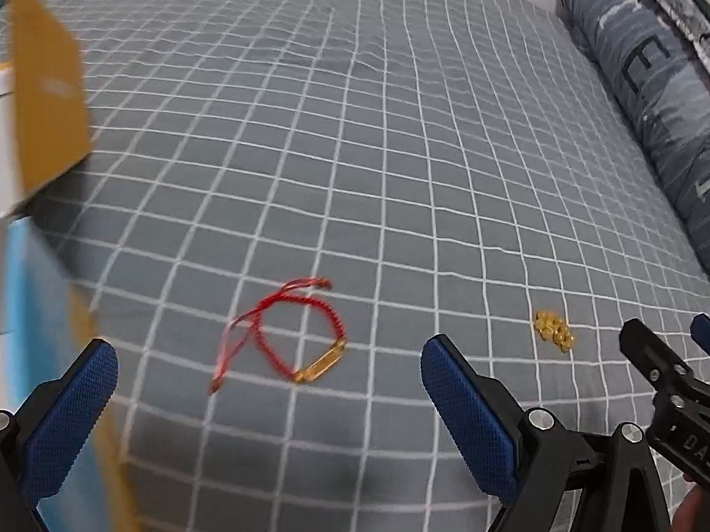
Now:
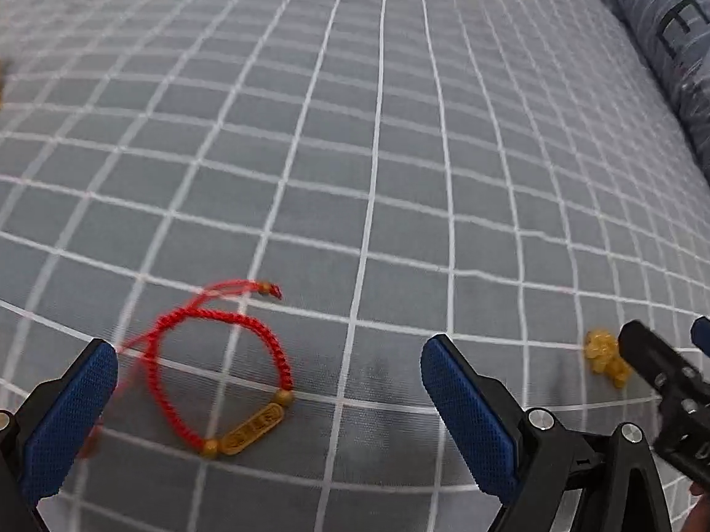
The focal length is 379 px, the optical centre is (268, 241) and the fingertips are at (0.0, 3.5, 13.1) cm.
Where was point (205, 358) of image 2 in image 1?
[290, 324]
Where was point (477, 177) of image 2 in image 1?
[456, 212]
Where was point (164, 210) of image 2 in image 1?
[251, 235]
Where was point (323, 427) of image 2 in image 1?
[365, 361]
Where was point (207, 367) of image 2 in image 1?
[292, 329]
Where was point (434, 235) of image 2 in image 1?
[425, 251]
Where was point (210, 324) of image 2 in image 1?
[291, 304]
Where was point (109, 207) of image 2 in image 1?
[212, 233]
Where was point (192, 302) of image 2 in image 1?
[278, 292]
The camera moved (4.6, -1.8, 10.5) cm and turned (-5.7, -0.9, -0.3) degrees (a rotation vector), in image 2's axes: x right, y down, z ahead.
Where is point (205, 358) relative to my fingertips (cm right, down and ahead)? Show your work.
In image 1: (290, 324)
Lens distortion: small
Corrected for the turn = (290, 324) rotated by (5.7, 0.9, 0.3) degrees = (295, 285)
Disparity in x = 295 - 205 = 90 px
Pixels from centre = 295 - 268 = 27 px
Depth = (focal length × move right - pixels from centre × move ahead) / disparity = (379 × 4.6 - 27 × 10.5) / 90 = (1743.4 - 283.5) / 90 = 1459.9 / 90 = 16.2 cm
Right of the camera ≈ -2.8 cm
Down from the camera ≈ 5.3 cm
Offset = (right, down, depth) - fingertips = (-2.8, 5.3, 16.2) - (0.0, 3.5, 13.1) = (-2.8, 1.8, 3.1) cm
Is that point where the fingertips would close? no
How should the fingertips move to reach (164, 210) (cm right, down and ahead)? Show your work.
In image 1: (251, 235)
Lens distortion: small
Corrected for the turn = (251, 235) rotated by (5.7, 0.9, 0.3) degrees = (257, 197)
Disparity in x = 257 - 164 = 93 px
Pixels from centre = 257 - 268 = -11 px
Depth = (focal length × move right - pixels from centre × move ahead) / disparity = (379 × 4.6 - (-11) × 10.5) / 93 = (1743.4 - (-115.5)) / 93 = 1858.9 / 93 = 20.0 cm
Right of the camera = (x - centre x) × depth / focal length = (164 - 268) × 20.0 / 379 = -5.5 cm
Down from the camera = (y - centre y) × depth / focal length = (210 - 241) × 20.0 / 379 = -1.6 cm
Offset = (right, down, depth) - fingertips = (-5.5, -1.6, 20.0) - (0.0, 3.5, 13.1) = (-5.5, -5.1, 6.9) cm
Is that point where the fingertips would close? no
